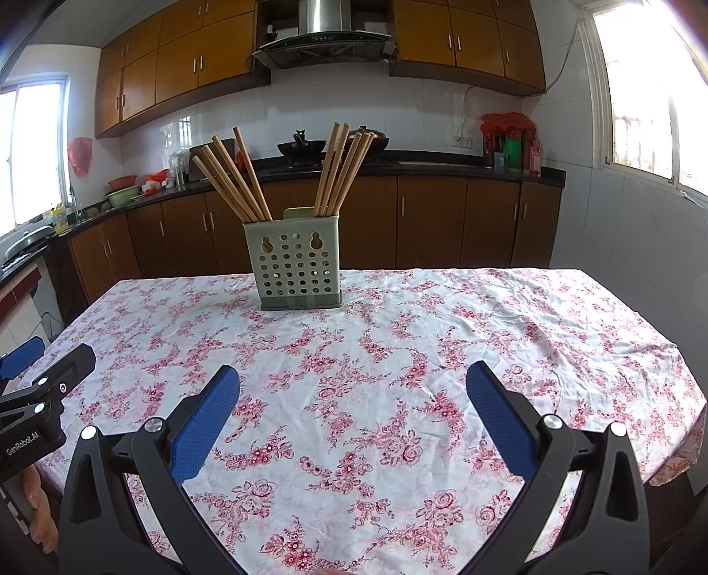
shallower of pixel (467, 209) and the floral cloth seen at (442, 354): floral cloth seen at (442, 354)
pixel (273, 324) z-depth (millimetres): 379
pixel (143, 358) depth value (millimetres): 296
Euclidean the floral cloth seen at (442, 354)–pixel (266, 514) (millimetres): 258
